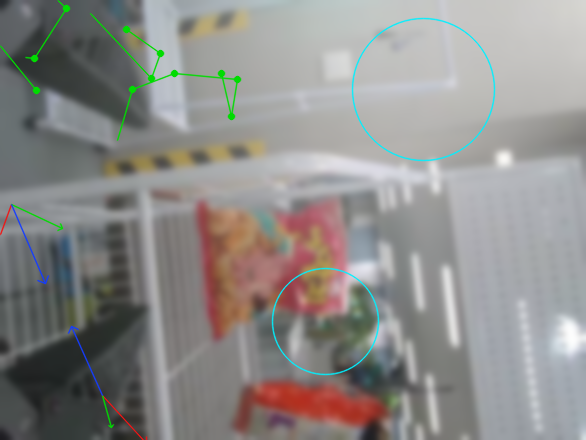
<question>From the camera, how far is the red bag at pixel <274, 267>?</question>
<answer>0.46m</answer>
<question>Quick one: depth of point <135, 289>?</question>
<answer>0.57m</answer>
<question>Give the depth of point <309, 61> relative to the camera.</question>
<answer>1.60m</answer>
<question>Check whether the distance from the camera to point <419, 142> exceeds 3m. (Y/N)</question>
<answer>N</answer>
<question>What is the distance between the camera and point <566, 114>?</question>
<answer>1.48m</answer>
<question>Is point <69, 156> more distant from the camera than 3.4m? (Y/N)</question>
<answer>N</answer>
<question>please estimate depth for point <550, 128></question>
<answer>1.69m</answer>
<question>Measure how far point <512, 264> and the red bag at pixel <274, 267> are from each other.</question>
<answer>0.35m</answer>
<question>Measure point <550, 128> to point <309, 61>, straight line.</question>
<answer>1.18m</answer>
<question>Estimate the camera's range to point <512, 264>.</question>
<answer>0.52m</answer>
